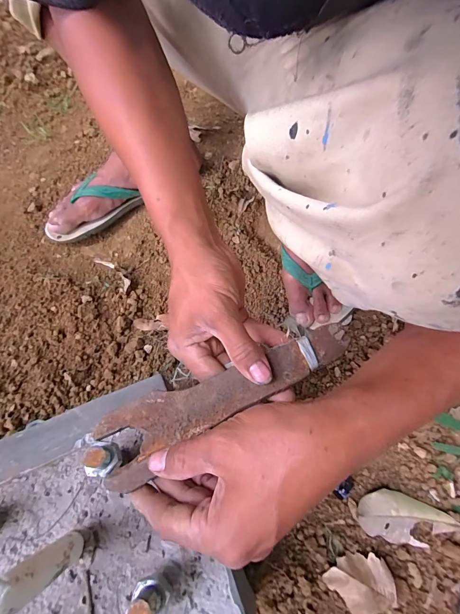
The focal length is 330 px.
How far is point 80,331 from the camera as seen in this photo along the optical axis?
0.444m

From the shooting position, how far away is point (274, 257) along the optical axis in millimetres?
497

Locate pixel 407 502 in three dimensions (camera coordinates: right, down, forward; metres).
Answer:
(0.196, 0.216, 0.366)

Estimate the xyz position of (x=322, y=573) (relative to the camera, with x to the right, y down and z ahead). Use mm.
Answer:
(96, 275, 342)

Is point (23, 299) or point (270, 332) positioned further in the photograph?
point (23, 299)

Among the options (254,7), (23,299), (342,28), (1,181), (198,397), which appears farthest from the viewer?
(1,181)

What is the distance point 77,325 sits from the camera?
44.5cm

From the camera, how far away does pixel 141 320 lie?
1.516ft

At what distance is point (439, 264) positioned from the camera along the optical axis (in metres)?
0.117

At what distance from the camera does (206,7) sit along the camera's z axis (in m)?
0.143

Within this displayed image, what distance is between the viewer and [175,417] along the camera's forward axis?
0.819ft

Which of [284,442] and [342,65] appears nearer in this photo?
[342,65]

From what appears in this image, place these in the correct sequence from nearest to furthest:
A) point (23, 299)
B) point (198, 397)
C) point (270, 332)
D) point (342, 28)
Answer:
point (342, 28) < point (198, 397) < point (270, 332) < point (23, 299)

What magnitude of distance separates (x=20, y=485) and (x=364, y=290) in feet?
0.987

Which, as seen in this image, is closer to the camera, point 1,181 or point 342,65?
point 342,65

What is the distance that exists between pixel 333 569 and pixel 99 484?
0.256 metres

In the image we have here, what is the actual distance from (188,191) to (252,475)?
230 mm

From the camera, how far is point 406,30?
0.399 ft

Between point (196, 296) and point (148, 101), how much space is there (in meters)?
0.178

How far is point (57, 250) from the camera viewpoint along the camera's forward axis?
0.515 m

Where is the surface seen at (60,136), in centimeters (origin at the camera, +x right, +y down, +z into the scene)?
(-32.1, -32.4, 63.0)

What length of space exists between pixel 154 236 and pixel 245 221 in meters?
0.143

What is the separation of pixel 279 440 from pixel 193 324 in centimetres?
11.9
